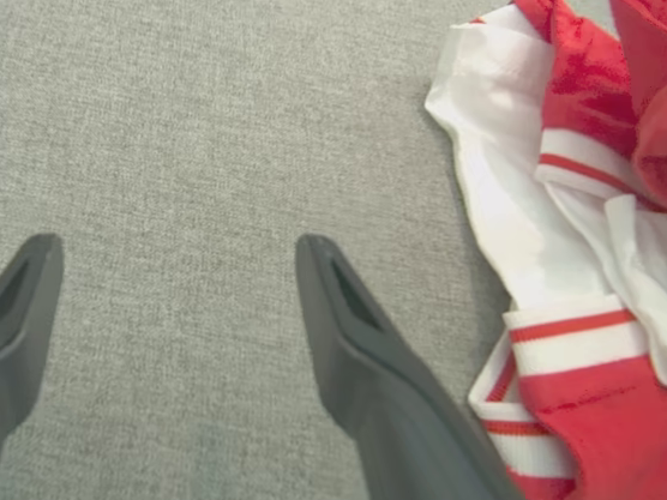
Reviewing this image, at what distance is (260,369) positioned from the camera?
0.153 m

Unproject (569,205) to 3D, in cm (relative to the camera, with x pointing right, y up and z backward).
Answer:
(6.8, 1.4, -20.0)

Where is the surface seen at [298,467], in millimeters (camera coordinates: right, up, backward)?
(-9, -52, -147)

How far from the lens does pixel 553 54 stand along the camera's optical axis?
0.706ft

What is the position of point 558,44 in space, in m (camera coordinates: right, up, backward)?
(0.070, 0.066, -0.211)

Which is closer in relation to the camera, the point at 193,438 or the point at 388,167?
the point at 193,438

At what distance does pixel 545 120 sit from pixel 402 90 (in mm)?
50

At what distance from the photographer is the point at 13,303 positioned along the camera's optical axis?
0.079 m

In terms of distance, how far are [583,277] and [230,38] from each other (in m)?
0.139

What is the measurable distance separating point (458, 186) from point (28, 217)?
140 mm

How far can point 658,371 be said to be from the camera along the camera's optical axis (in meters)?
0.175

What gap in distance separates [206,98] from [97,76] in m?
0.038

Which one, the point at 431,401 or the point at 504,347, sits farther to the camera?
the point at 504,347

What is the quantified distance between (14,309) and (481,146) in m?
0.175

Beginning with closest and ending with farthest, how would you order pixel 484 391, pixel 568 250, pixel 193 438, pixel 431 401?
pixel 431 401, pixel 193 438, pixel 484 391, pixel 568 250

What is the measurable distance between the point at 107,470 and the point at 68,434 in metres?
0.012

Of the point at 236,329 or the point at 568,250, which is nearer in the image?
the point at 236,329

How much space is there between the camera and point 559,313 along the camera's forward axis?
6.90 inches

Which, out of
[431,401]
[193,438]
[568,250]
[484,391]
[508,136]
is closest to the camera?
[431,401]

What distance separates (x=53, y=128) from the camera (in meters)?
0.162

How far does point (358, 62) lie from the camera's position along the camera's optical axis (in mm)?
236

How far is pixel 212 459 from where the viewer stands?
0.139m

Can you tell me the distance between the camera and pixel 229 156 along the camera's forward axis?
18.3 centimetres
